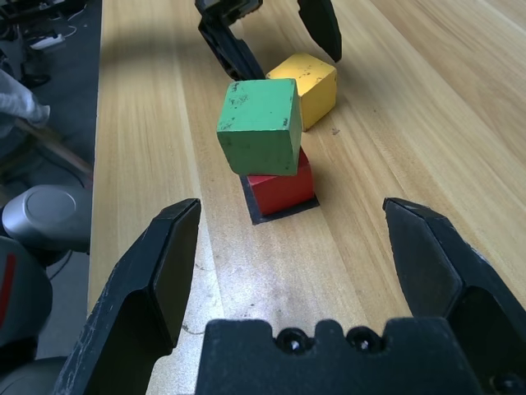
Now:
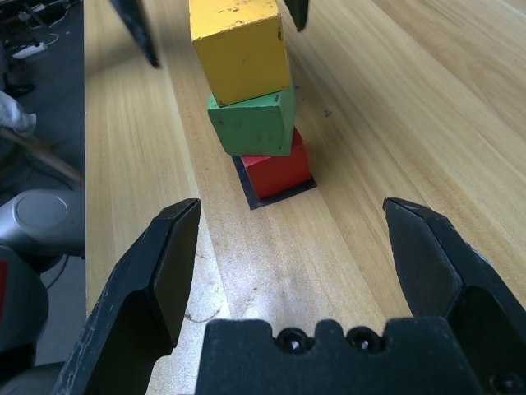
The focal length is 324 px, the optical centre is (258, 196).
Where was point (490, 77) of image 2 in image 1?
[500, 105]
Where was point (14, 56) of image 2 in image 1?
[32, 46]
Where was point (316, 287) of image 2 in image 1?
[312, 307]
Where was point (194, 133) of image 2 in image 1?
[202, 143]
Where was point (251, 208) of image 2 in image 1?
[254, 223]
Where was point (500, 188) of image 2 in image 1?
[502, 219]
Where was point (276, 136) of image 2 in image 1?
[281, 156]
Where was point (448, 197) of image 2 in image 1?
hidden
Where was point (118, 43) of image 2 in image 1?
[134, 47]
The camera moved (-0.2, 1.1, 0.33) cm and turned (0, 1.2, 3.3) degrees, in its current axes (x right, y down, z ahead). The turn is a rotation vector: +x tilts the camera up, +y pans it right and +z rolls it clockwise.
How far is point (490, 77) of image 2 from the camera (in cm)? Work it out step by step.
Match in image 1: (500, 105)
Lens distortion: small
Corrected for the turn = (500, 105) rotated by (0, -1.2, -3.3) degrees = (484, 93)
Parallax in y = 93 − 77 = 16 px
Pixels from centre = 93 − 196 = -103 px
Depth = (focal length × move down − pixels from centre × move ahead) ÷ parallax = (324 × 1.1 − (-103) × 0.33) ÷ 16 = (356.4 − (-33.99)) ÷ 16 = 390.39 ÷ 16 = 24.4 cm
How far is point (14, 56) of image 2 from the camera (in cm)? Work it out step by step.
Match in image 1: (32, 46)
Lens distortion: small
Corrected for the turn = (32, 46) rotated by (0, -1.2, -3.3) degrees = (13, 57)
Parallax in x = 13 − 14 = -1 px, too small to triangulate
Depth by eye ≈ 209.7 cm
